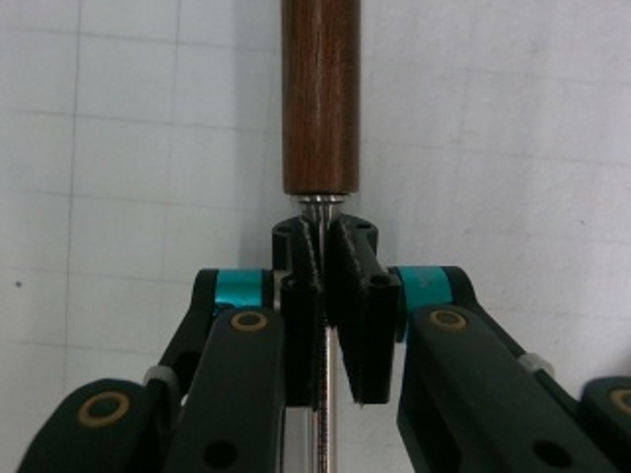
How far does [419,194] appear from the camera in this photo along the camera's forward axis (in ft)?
0.347

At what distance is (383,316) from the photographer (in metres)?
0.071

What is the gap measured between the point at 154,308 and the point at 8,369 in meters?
0.040

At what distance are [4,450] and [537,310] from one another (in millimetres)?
138

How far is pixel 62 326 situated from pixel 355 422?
76 millimetres

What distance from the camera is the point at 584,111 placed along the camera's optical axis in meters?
0.108

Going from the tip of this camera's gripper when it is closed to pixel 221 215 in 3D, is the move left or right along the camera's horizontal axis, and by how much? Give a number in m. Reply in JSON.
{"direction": "left", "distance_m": 0.021}

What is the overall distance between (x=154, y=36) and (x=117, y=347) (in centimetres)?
7.5

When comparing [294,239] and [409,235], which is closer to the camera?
[294,239]

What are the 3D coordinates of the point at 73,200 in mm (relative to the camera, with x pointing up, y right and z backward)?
(9, -58, -97)

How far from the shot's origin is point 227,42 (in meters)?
0.098

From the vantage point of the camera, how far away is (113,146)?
97 millimetres

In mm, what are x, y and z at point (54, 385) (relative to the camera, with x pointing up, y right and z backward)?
(-37, -65, -101)

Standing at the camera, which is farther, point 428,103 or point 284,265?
point 428,103

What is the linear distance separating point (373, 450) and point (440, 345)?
60mm

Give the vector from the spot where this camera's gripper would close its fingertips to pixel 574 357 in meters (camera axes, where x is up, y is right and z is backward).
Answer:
(-0.024, 0.066, 0.000)

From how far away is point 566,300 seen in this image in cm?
11.1

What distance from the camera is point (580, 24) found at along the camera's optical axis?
0.348ft

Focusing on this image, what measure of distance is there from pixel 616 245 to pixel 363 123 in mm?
69

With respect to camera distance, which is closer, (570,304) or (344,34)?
(344,34)

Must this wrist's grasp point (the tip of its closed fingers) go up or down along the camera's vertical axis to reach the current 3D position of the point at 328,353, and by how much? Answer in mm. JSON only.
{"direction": "down", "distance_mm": 18}

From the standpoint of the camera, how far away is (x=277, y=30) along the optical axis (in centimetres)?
9.9

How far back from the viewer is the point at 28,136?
95 mm

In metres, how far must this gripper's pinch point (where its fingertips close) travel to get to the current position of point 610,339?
0.077

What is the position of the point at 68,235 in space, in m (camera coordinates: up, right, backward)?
(0.000, -0.060, -0.098)
